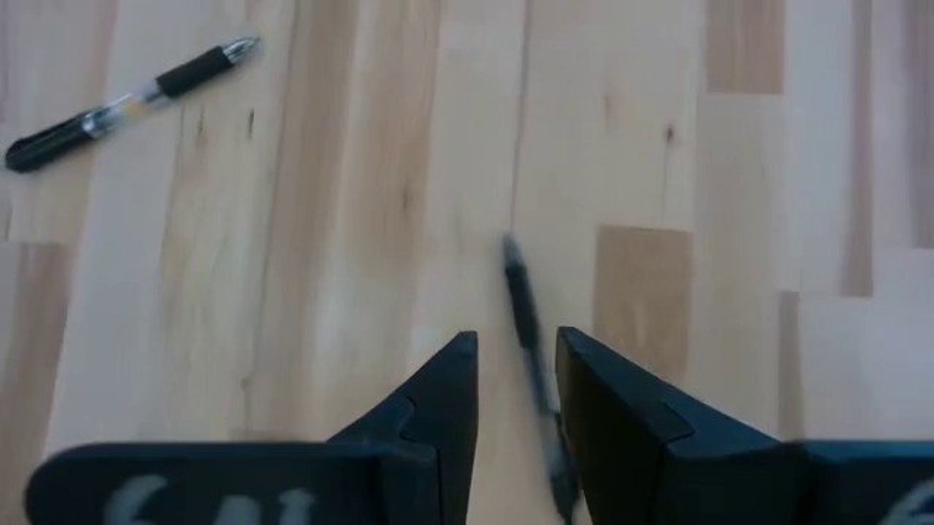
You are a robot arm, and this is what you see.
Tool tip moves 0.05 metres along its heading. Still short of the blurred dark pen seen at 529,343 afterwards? yes
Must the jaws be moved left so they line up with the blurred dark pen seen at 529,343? no
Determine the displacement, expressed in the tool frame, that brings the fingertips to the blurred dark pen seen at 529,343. right by 0.017 metres; down by 0.058 metres; forward by 0.108 metres
